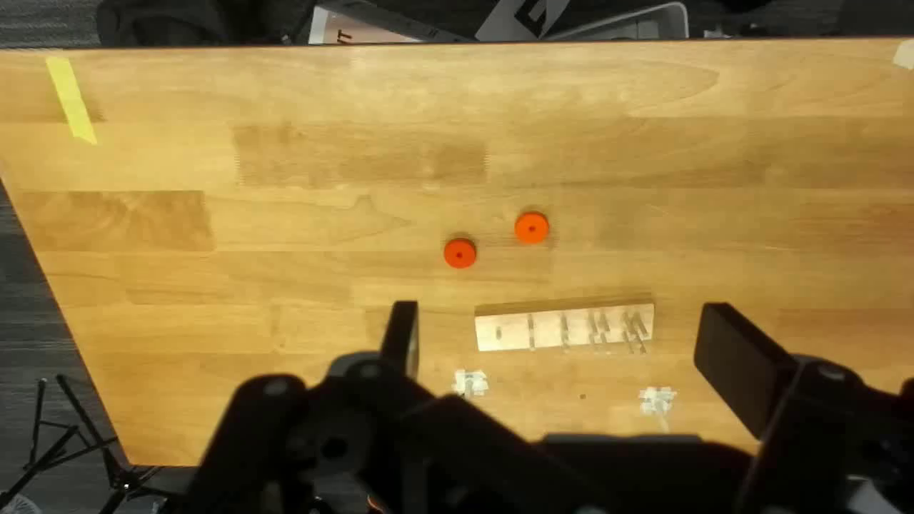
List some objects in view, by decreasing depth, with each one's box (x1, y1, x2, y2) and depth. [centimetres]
black metal stand: [0, 375, 178, 514], 184.6 cm
white tape piece: [639, 386, 677, 433], 71.0 cm
wooden peg board: [475, 303, 655, 353], 64.1 cm
orange disc: [444, 238, 476, 268], 60.4 cm
orange disc: [515, 212, 549, 244], 58.9 cm
yellow tape strip: [46, 56, 97, 145], 53.6 cm

